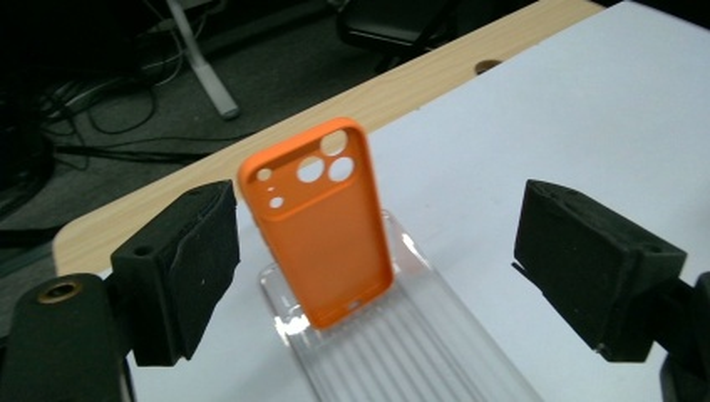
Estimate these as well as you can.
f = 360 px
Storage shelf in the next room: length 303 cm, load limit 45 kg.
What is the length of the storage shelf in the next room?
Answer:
The storage shelf is 303 cm long.
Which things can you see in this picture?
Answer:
Phone case, clear plastic holder, gripper jaws, table, white sheet, cables.
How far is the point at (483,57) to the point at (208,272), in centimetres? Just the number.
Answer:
51.3
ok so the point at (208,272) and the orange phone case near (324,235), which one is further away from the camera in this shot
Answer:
orange phone case near (324,235)
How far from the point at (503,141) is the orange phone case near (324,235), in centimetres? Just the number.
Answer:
24.5
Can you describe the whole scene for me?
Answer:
An orange phone case stands upright in a clear, ridged plastic holder on a white surface over a light wooden tabletop. Two black gripper jaws reach in from the left and right sides. Behind the table, a dark floor with cables and parts of furniture can be seen.
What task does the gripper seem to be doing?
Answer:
It seems to be either about to pick up the item between its open jaws or to have just released it.
